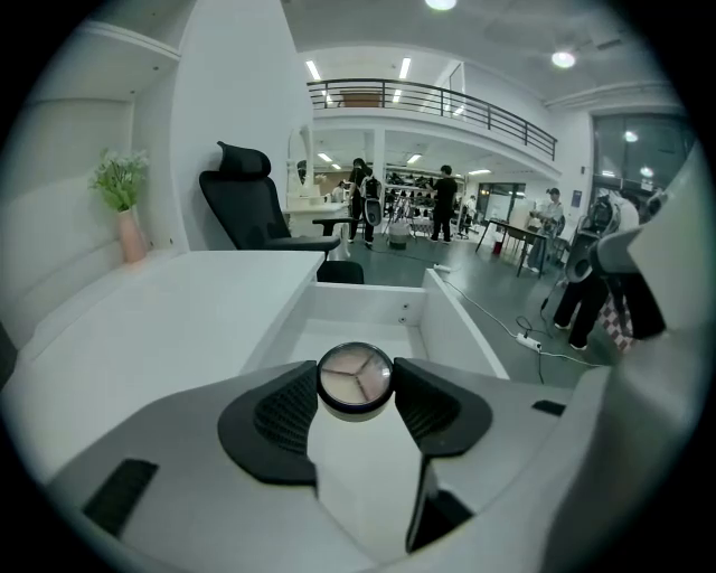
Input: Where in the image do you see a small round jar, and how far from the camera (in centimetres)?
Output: (356, 376), 10.0 cm
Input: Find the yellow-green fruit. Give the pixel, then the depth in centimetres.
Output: This image doesn't seem to have a yellow-green fruit in it.
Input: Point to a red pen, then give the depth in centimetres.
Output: No red pen in view, so I can't say.
